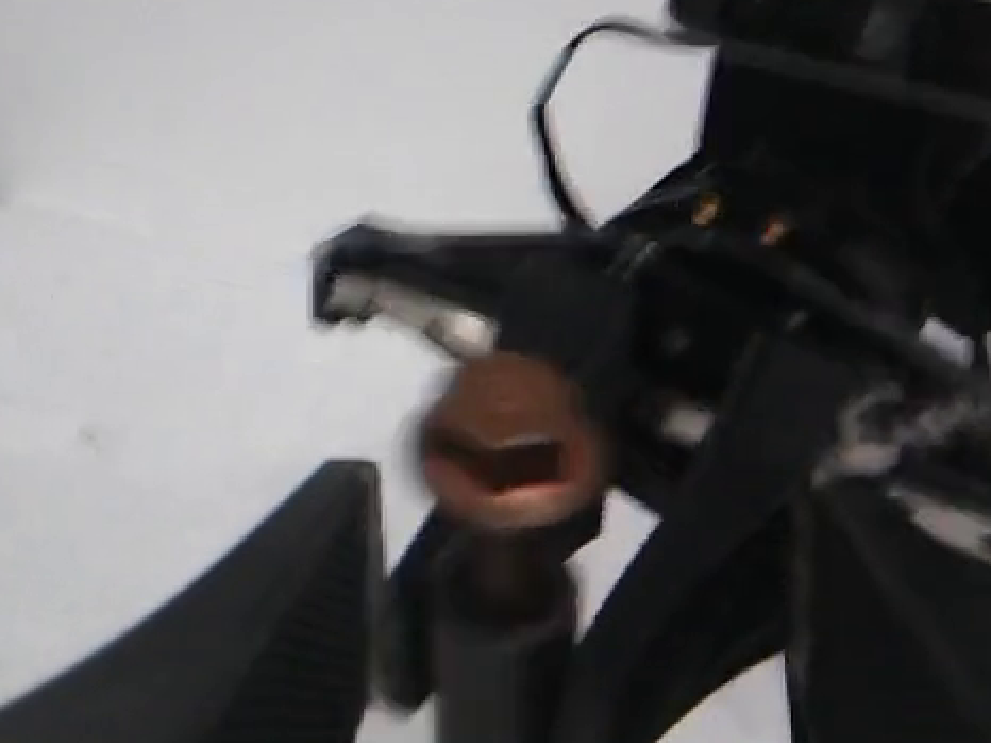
Depth reading at the copper-coloured bolt at (x=511, y=456)? Roughly is fine. Answer in a sentence. The depth of the copper-coloured bolt at (x=511, y=456) is 4 in.
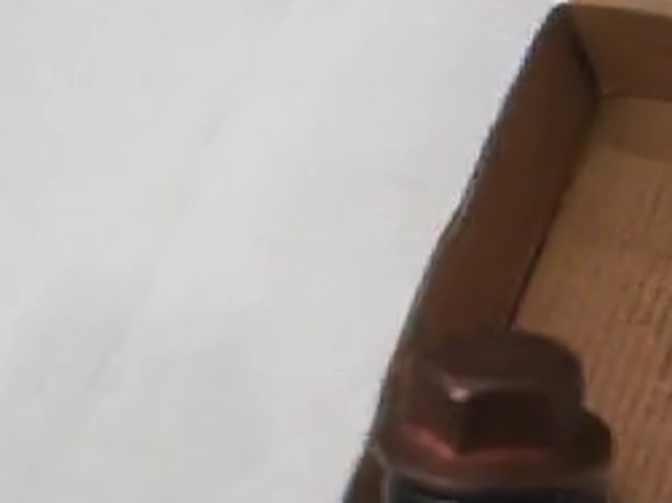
Depth reading at the copper bolt at (x=491, y=416)? Roughly is fine. Answer in a sentence. The depth of the copper bolt at (x=491, y=416) is 4 in.
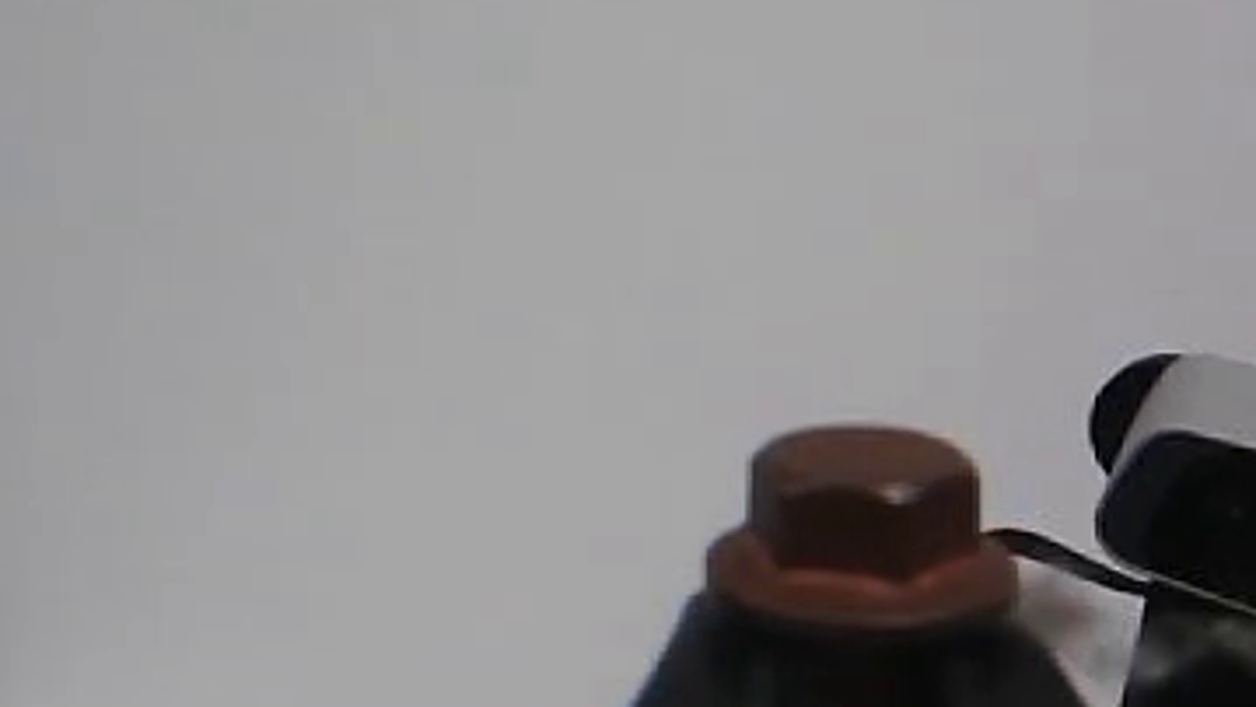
Depth reading at the rusty bolt at (x=862, y=537)? Roughly is fine. Answer in a sentence. The depth of the rusty bolt at (x=862, y=537) is 4 in.
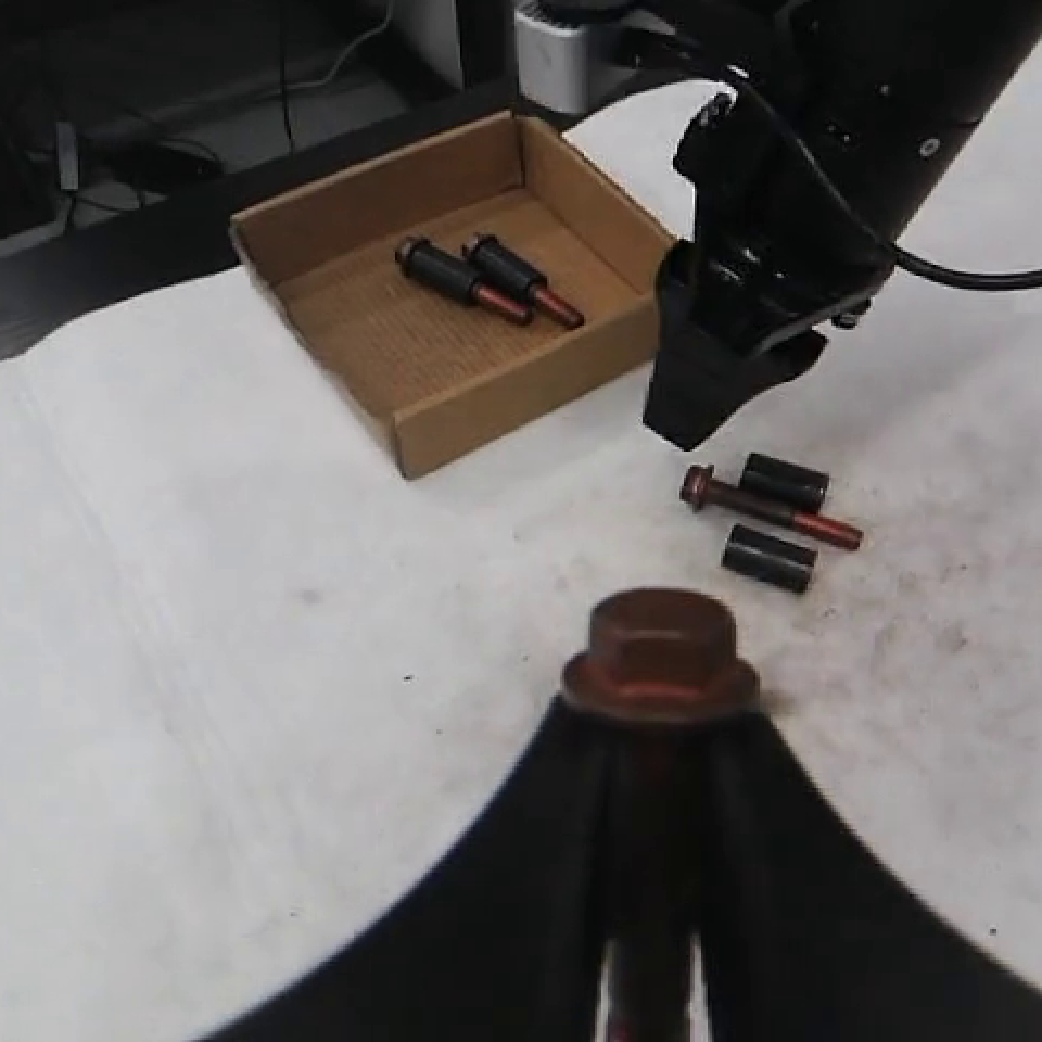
Depth reading at the rusty bolt at (x=663, y=663)? Roughly is fine. Answer in a sentence. The depth of the rusty bolt at (x=663, y=663) is 4 in.
